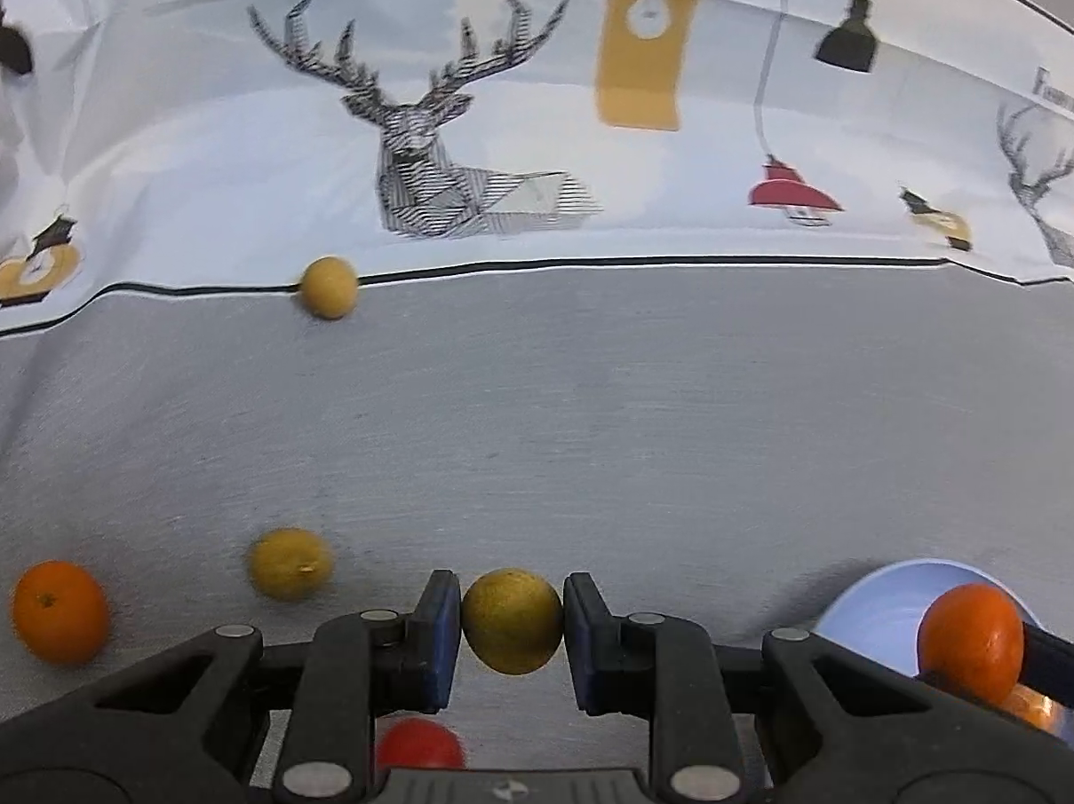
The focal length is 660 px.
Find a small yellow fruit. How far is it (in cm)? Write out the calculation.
Pixel: (512, 618)
Edge pixels: (512, 568), (512, 675)
Apparent span = 675 - 568 = 107 px
Physical span ~ 2.4 cm
Depth = focal length * physical span / apparent span = 660 * 2.4 / 107 = 14.8 cm
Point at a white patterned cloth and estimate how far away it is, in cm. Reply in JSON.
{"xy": [445, 102], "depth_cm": 37.7}
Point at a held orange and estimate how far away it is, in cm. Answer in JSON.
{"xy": [971, 639], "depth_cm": 13.8}
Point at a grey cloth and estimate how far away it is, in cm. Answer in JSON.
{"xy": [623, 413], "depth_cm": 29.9}
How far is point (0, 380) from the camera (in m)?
0.249
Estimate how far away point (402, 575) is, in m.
0.245
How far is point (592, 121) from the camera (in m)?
0.398
